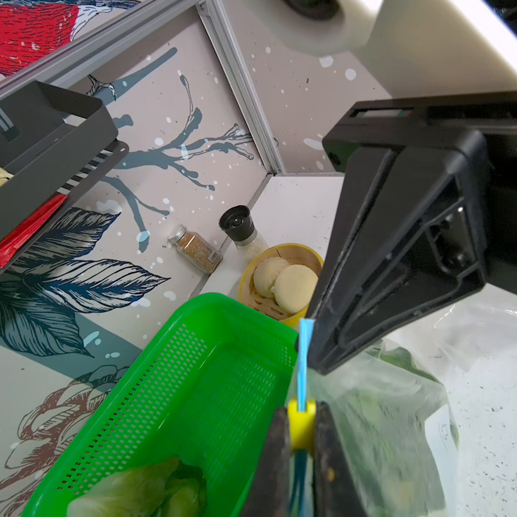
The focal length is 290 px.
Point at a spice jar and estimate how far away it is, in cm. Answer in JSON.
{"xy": [194, 248], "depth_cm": 63.2}
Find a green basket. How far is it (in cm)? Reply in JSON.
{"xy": [191, 404], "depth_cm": 47.8}
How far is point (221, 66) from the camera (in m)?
0.724
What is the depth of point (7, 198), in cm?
26.7
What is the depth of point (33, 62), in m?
0.411
